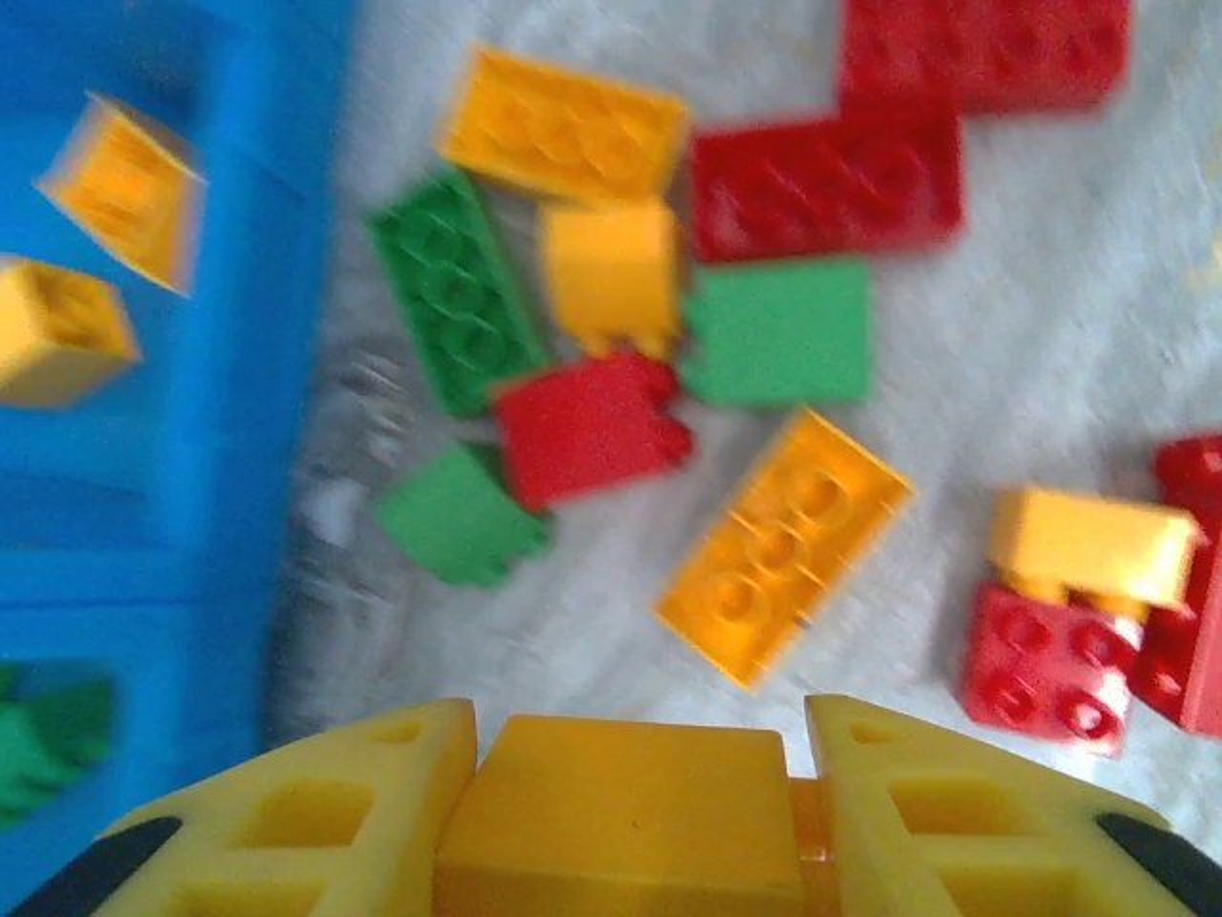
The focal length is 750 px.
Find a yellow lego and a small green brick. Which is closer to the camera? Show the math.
Yellow lego: at (554, 132), depth ≈ 20.1 cm
Small green brick: at (778, 325), depth ≈ 17.3 cm
Compare the depths: 17.3 < 20.1
Closer to the camera: small green brick
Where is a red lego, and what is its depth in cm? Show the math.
Position in the image: (587, 425)
Opposite edges: (507, 451), (664, 403)
Span in pixels = √((664 - 507)² + (451 - 403)²) = 164 px
True span ≈ 4.1 cm
Depth = focal length × true span / span in pixels = 750 × 4.1 / 164 = 18.7 cm
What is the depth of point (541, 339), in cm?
20.4
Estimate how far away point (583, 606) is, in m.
0.216
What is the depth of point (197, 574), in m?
0.184
